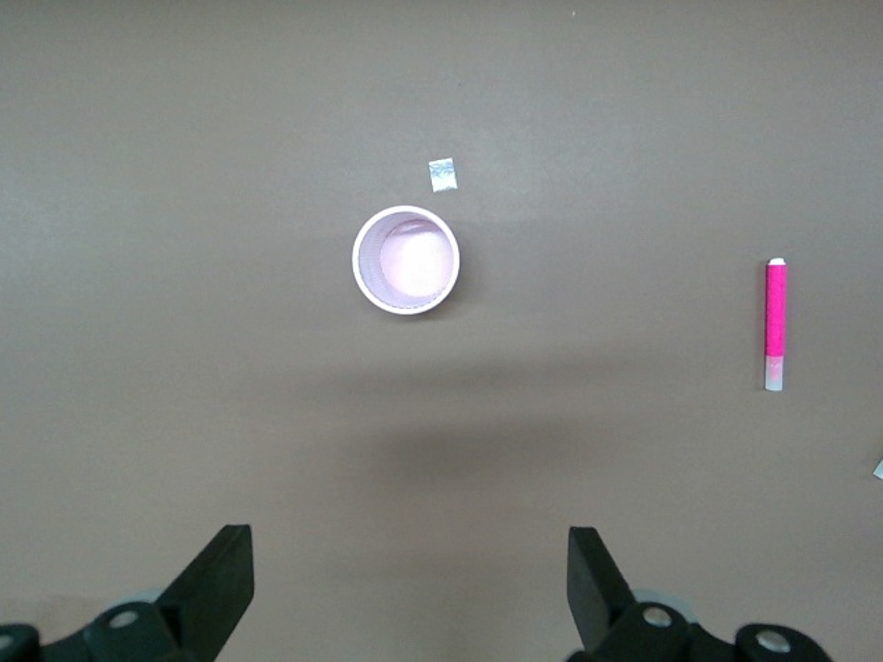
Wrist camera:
Query: left or right: which way must the pale pink cup at <406, 258> be moved to line up with the gripper?
Result: Right
Query: Using the wrist camera's axes, express the position of the pale pink cup at <406, 258> relative to the small paper scrap at <443, 173> as left/right, up/down and forward/back distances. Answer in centimetres.
Result: 3.7 centimetres to the left; 8.3 centimetres down; 0.8 centimetres forward
